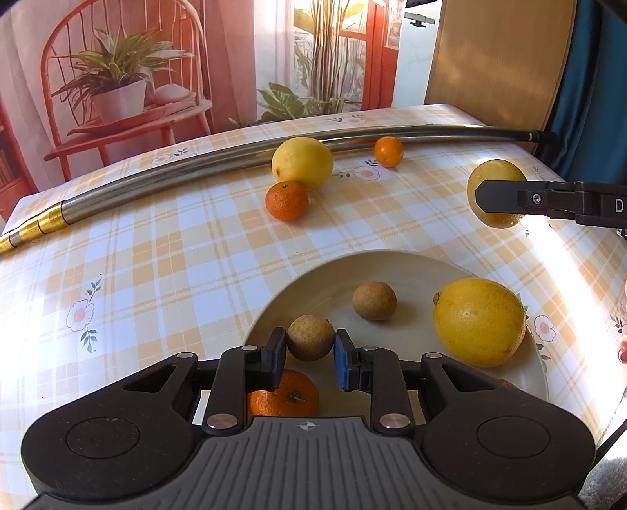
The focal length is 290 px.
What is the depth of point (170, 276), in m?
0.216
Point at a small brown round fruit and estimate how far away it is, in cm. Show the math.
Position in the image: (309, 337)
Opposite edges: (303, 360), (316, 316)
Apparent size = √((316 - 303)² + (360 - 316)²) = 46 px
True size ≈ 2.2 cm
Depth = focal length × true size / apparent size = 290 × 2.2 / 46 = 13.9 cm
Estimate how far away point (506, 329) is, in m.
0.133
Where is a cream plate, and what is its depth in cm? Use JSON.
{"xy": [391, 263], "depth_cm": 20.0}
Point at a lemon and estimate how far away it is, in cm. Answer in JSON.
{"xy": [302, 162], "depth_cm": 25.5}
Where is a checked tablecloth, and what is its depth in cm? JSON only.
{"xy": [156, 255], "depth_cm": 23.1}
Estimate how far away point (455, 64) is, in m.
0.504
